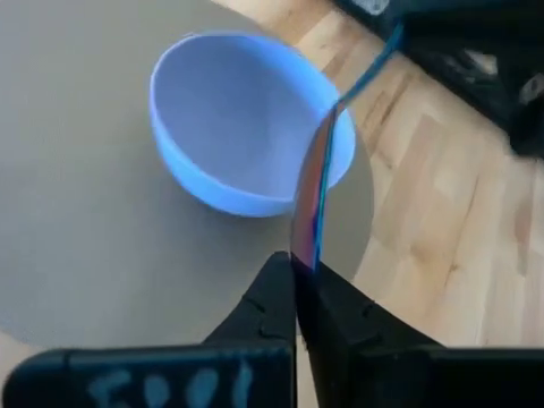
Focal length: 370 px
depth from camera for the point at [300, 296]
8.8 centimeters

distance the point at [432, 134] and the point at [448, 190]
8.0 centimeters

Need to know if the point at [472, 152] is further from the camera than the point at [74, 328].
Yep

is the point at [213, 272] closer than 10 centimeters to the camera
Nope

